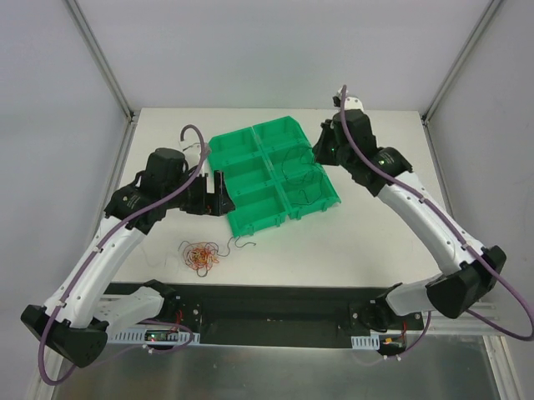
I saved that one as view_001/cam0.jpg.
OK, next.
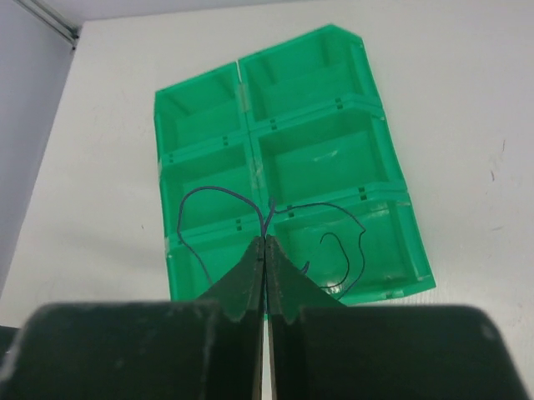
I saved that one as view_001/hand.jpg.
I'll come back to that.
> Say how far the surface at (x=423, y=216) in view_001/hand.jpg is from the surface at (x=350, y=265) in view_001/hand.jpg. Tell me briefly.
Straight line: 0.121 meters.
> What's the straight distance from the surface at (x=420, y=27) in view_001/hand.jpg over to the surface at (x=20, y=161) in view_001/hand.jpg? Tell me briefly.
I get 0.840 meters.
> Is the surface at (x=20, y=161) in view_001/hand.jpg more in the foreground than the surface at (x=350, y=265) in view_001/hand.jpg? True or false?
false
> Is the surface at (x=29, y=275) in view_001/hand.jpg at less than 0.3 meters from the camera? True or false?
false
